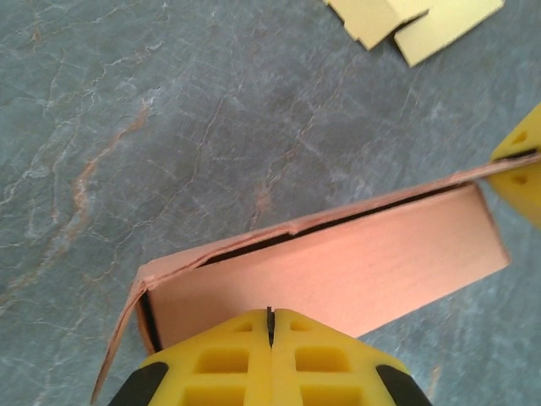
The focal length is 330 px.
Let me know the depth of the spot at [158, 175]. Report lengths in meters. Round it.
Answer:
about 0.22 m
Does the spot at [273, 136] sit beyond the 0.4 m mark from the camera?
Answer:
no
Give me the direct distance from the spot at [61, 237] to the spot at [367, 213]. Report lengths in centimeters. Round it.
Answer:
about 17 cm
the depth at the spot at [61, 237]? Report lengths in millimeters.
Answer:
about 187 mm
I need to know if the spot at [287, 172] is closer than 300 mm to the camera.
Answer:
yes
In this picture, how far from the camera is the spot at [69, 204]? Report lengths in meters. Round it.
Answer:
about 0.19 m
